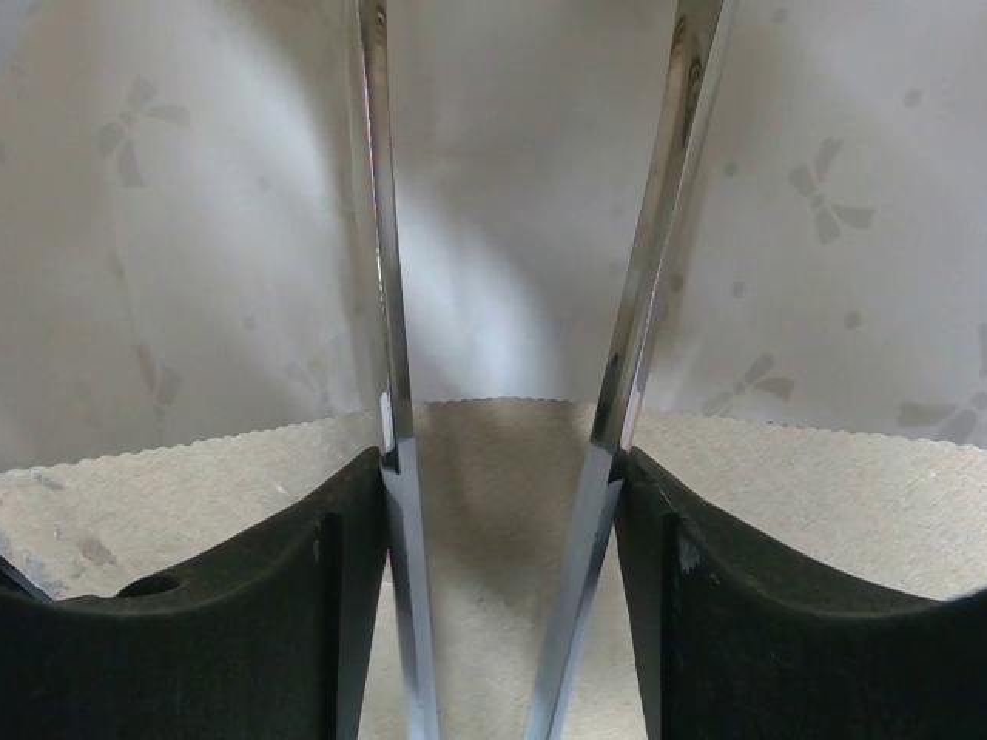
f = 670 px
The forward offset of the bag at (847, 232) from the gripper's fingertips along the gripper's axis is 21 mm.
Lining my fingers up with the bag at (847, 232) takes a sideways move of 66 mm right.
